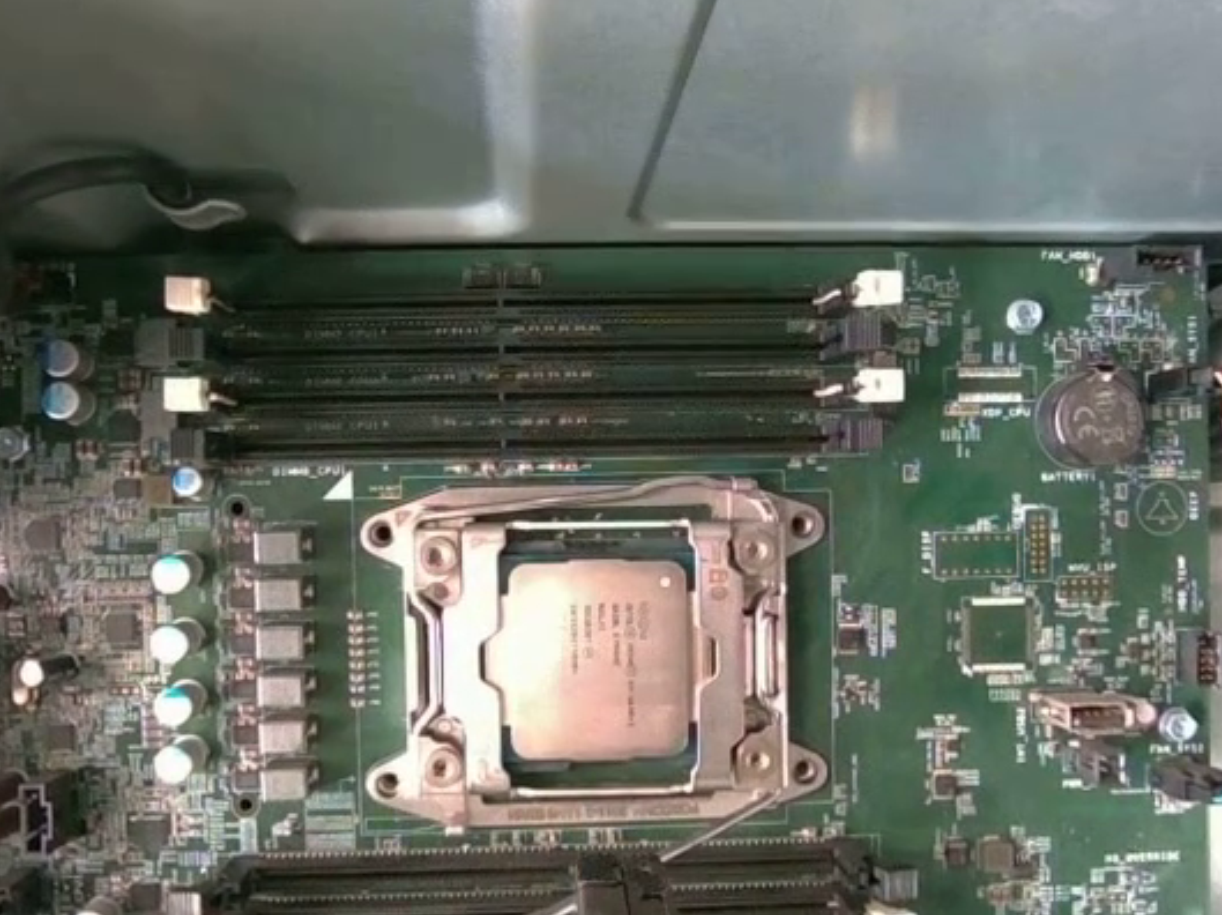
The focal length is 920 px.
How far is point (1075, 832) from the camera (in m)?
0.21
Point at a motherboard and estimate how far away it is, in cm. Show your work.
Location: (382, 581)
Edges: (518, 250), (520, 913)
Size in the image = sqrt((520 - 518)**2 + (913 - 250)**2) = 663 px
Real size ~ 14.7 cm
Distance = focal length * real size / size in the image = 920 * 14.7 / 663 = 20.4 cm
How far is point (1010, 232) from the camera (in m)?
0.20
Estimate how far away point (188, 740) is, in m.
0.20
